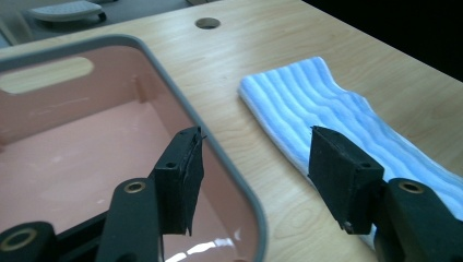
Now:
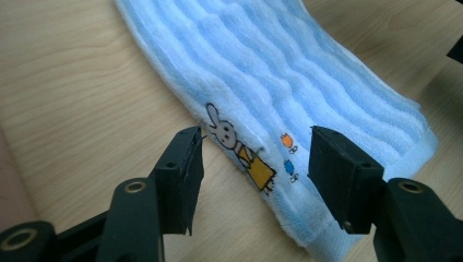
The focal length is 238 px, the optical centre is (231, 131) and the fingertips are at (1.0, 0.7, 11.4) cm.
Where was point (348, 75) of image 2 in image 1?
[408, 156]
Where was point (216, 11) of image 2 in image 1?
[314, 111]
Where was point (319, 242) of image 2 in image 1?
out of view
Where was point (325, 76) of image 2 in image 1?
[391, 157]
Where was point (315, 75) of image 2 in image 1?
[384, 156]
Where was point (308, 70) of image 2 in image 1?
[379, 152]
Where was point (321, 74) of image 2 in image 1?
[388, 155]
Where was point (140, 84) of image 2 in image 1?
[268, 156]
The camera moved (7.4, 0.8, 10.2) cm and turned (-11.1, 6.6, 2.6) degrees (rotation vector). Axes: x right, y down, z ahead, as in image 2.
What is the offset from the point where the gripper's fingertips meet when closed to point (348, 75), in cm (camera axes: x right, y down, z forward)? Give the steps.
Match in image 1: (408, 156)
Lens distortion: small
Corrected for the turn = (408, 156) rotated by (11.1, -6.6, -2.6) degrees = (369, 103)
Disparity in y = 103 - 75 = 28 px
Pixels from centre = 103 - 131 = -28 px
Depth = (focal length · move down - pixels from centre · move ahead) / disparity = (238 · 0.8 - (-28) · 10.2) / 28 = (190.4 - (-285.6)) / 28 = 476 / 28 = 17.0 cm
Right of the camera = (x - centre x) · depth / focal length = (348 - 231) · 17.0 / 238 = 8.4 cm
Down from the camera = (y - centre y) · depth / focal length = (75 - 131) · 17.0 / 238 = -4.0 cm
From the fingertips = (right, down, depth) - fingertips = (8.4, -4.0, 17.0) - (1.0, 0.7, 11.4) = (7.4, -4.7, 5.6) cm
Would the fingertips close on that exact spot? no
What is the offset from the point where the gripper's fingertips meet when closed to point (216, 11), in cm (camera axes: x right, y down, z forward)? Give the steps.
Match in image 1: (314, 111)
Lens distortion: small
Corrected for the turn = (314, 111) rotated by (11.1, -6.6, -2.6) degrees = (285, 61)
Disparity in x = 285 - 216 = 69 px
Pixels from centre = 285 - 231 = 54 px
Depth = (focal length · move right - pixels from centre · move ahead) / disparity = (238 · 7.4 - 54 · 10.2) / 69 = (1761.2 - 550.8) / 69 = 1210.4 / 69 = 17.5 cm
Right of the camera = (x - centre x) · depth / focal length = (216 - 231) · 17.5 / 238 = -1.1 cm
Down from the camera = (y - centre y) · depth / focal length = (11 - 131) · 17.5 / 238 = -8.8 cm
From the fingertips = (right, down, depth) - fingertips = (-1.1, -8.8, 17.5) - (1.0, 0.7, 11.4) = (-2.1, -9.5, 6.1) cm
Would the fingertips close on that exact spot? no
